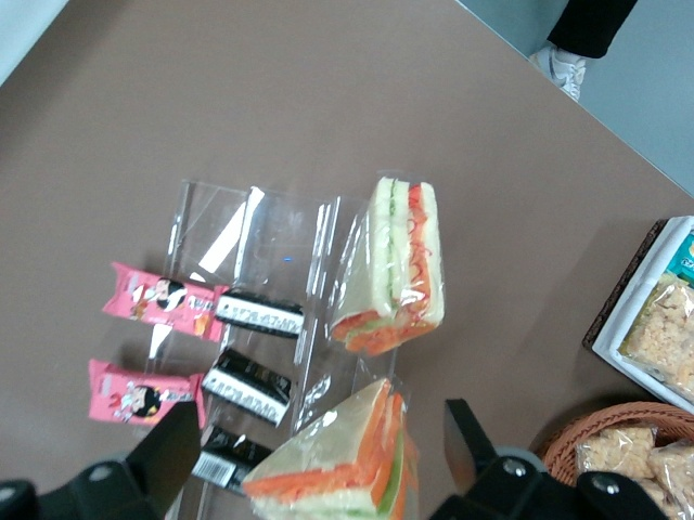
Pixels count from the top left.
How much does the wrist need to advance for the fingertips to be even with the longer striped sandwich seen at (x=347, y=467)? ~97 mm.
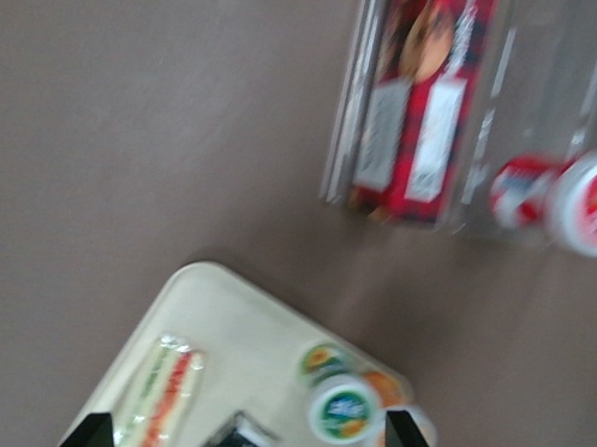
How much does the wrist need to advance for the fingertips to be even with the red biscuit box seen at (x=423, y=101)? ~152 mm.
